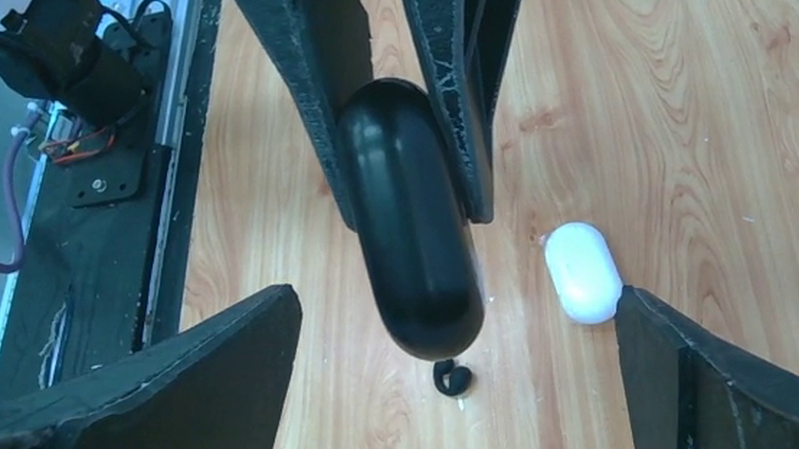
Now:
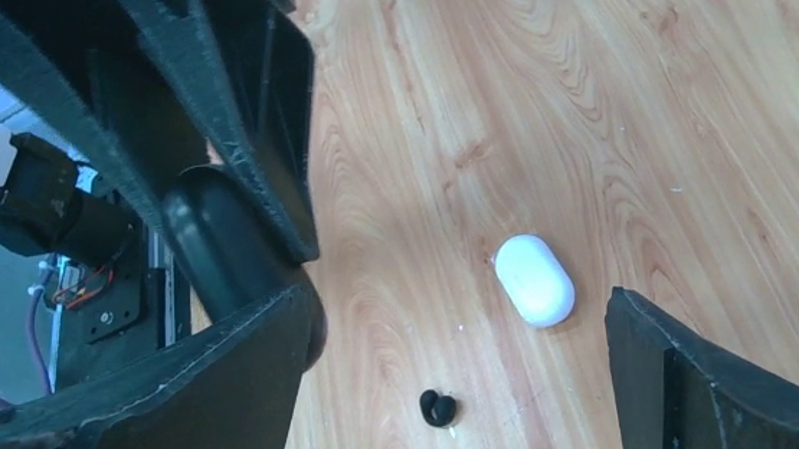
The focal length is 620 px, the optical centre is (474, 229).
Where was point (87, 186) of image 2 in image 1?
[101, 34]
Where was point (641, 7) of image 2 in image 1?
[753, 17]
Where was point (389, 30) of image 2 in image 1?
out of view
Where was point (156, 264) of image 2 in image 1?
[163, 140]
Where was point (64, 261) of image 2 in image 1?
[57, 108]
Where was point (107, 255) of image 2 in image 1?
[112, 118]
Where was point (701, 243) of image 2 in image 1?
[762, 281]
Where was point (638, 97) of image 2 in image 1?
[730, 111]
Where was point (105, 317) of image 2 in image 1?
[98, 184]
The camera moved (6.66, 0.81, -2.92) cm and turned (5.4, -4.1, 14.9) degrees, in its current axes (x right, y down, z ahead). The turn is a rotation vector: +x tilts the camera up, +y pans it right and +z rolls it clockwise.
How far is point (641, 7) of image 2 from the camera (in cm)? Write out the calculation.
In image 1: (753, 17)
Lens distortion: small
With the camera's turn undone = (753, 17) rotated by (-5.4, 4.1, -14.9) degrees = (740, 5)
Shift in x = 740 − 641 = 99 px
Pixels from centre = 740 − 474 = 266 px
Depth = (focal length × move right − pixels from centre × move ahead) ÷ shift = (620 × 6.66 − 266 × (-2.92)) ÷ 99 = (4129.2 − (-776.72)) ÷ 99 = 4905.92 ÷ 99 = 49.6 cm
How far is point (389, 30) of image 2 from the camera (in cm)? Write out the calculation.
In image 1: out of view, so can't triangulate
Estimated depth ≈ 59.0 cm
